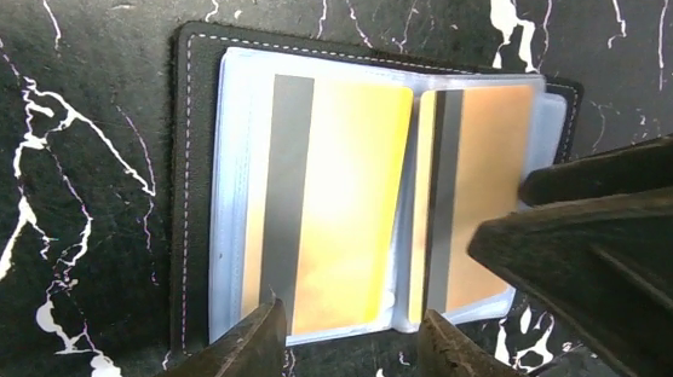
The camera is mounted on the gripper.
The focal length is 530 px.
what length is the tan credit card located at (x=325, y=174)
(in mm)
84 mm, roughly.

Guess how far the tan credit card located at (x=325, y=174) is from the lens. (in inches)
Roughly 7 in.

